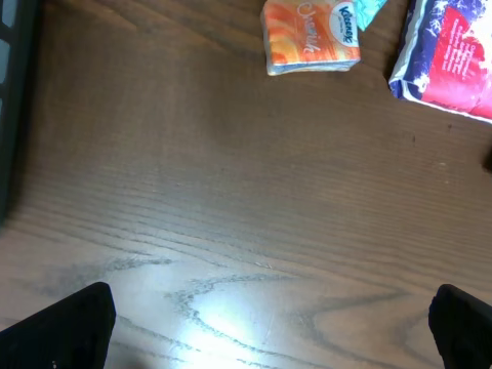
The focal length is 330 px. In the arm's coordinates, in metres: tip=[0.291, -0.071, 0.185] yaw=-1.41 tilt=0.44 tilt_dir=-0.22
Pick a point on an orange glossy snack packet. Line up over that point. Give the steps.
Orange glossy snack packet: pixel (310, 27)
Spot straight below the gripper: (229, 212)
Gap right in the picture: about 0.058 m
Gap up in the picture: about 0.148 m
Picture right, in the arm's axes = (cos(yaw), sin(yaw)) = (cos(-1.41), sin(-1.41)) = (0.160, -0.987)
Picture up, in the arm's axes = (-sin(yaw), cos(yaw)) = (0.987, 0.160)
Move = gap right * picture right + gap up * picture up = 0.058 * (0.160, -0.987) + 0.148 * (0.987, 0.160) = (0.155, -0.034) m
Target = tip + move = (0.291, -0.071) + (0.155, -0.034) = (0.446, -0.105) m
Length of the move = sqrt(0.155^2 + (-0.034)^2) = 0.159 m
Lined up to begin with (within 0.02 m)? 0.159 >= 0.02, so no
